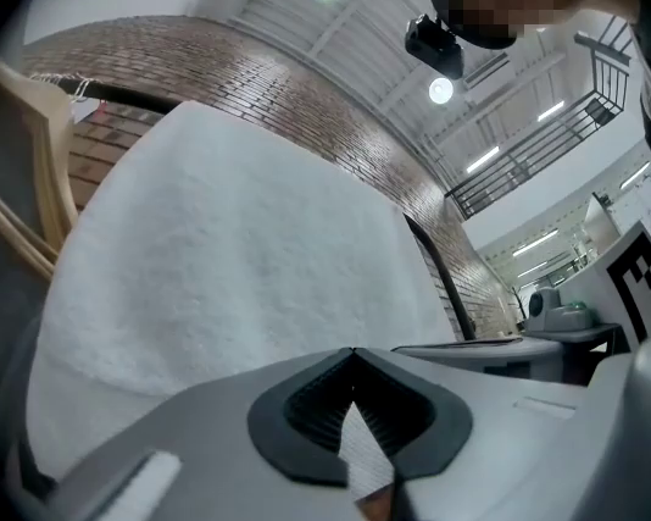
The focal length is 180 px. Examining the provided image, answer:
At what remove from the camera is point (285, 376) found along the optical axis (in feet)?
0.252

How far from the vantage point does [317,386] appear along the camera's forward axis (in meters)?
0.076

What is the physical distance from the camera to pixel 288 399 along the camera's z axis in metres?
0.061

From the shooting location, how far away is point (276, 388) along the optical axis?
6.7 centimetres

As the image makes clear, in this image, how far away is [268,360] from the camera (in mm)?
142

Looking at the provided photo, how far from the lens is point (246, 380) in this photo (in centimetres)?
7.2

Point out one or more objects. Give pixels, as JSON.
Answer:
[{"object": "cloth", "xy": [231, 270]}]

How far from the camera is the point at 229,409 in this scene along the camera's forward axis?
0.053m
